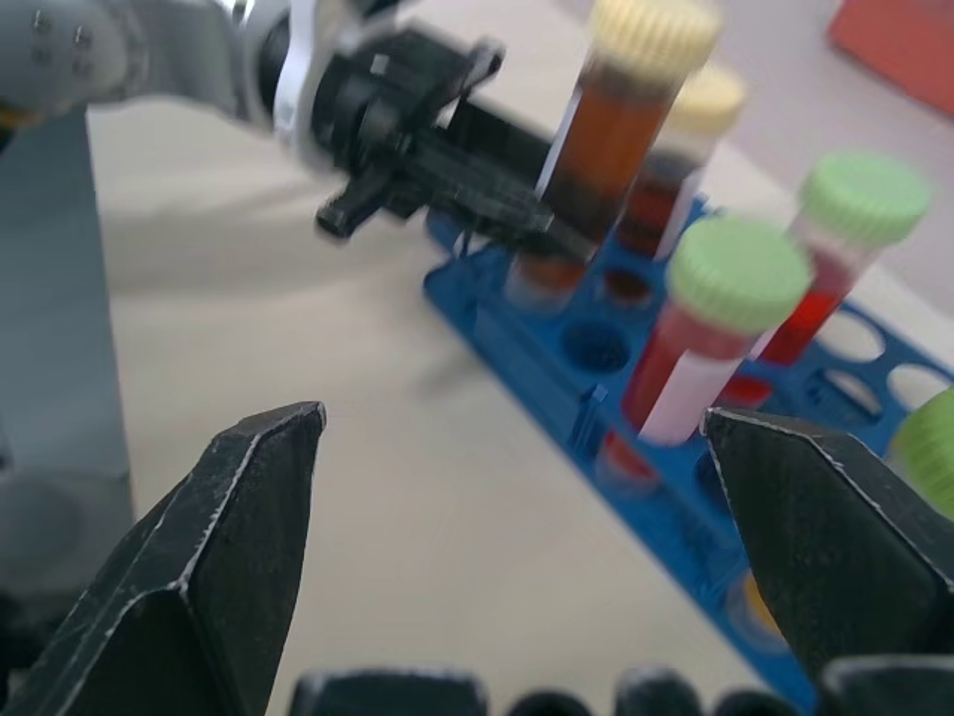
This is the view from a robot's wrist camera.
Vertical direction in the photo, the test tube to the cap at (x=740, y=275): down.
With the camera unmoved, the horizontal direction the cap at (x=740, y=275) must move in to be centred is left.
